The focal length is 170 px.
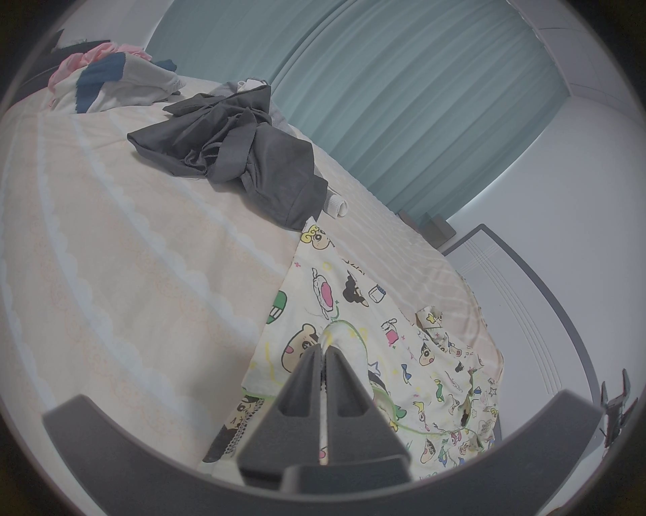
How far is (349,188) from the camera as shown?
0.698 m

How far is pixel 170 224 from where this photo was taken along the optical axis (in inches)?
5.36

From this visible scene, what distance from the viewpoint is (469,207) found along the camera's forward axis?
1185mm

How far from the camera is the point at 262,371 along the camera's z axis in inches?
4.57

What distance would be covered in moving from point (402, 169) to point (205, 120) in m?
1.358

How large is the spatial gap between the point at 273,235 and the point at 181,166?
6.02 inches

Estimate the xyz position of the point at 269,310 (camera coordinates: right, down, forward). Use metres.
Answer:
(-0.049, 0.049, 0.155)

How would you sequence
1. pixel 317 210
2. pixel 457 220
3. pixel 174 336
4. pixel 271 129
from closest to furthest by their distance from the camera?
pixel 174 336, pixel 271 129, pixel 317 210, pixel 457 220

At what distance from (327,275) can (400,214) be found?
4.651 ft

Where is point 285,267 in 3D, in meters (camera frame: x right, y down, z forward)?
(-0.044, 0.012, 0.202)

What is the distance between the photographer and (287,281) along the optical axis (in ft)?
0.600

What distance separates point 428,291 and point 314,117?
1.257 m

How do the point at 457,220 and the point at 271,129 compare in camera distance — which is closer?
the point at 271,129

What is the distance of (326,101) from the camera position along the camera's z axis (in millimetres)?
927

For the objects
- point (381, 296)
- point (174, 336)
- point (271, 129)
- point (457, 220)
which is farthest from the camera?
point (457, 220)

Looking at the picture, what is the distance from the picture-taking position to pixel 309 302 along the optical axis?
183mm

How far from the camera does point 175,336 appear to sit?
0.094 meters

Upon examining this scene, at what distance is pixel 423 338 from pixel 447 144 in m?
1.431

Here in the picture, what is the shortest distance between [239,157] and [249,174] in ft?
0.086

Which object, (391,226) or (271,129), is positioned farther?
(391,226)

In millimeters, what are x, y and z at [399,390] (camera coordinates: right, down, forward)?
(95, 163, 172)

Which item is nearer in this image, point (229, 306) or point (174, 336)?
point (174, 336)

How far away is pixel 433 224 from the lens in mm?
1309
